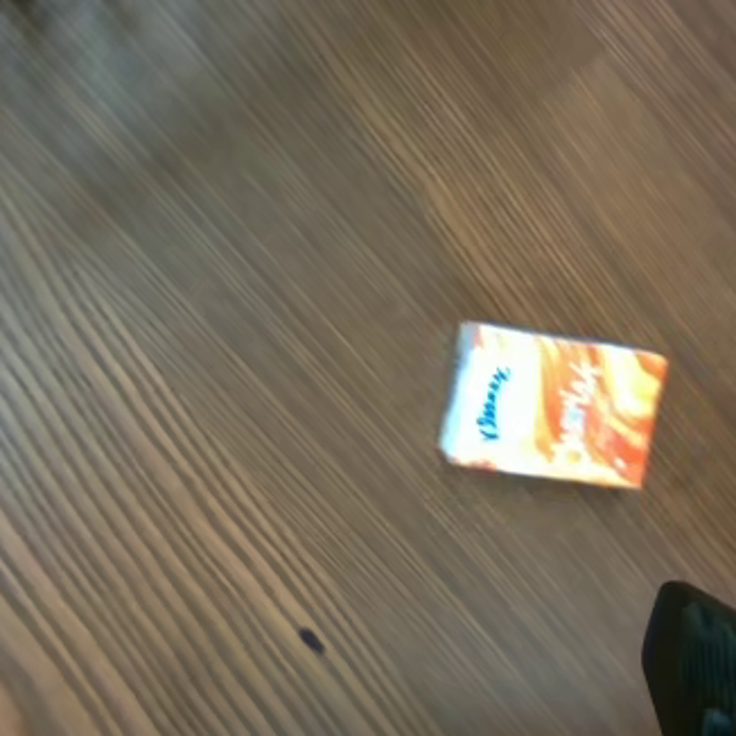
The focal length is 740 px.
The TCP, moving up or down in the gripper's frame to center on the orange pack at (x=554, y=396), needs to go 54 millimeters down.
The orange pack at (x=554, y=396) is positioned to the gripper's right.
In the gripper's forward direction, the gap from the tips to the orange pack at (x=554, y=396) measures 162 millimeters.
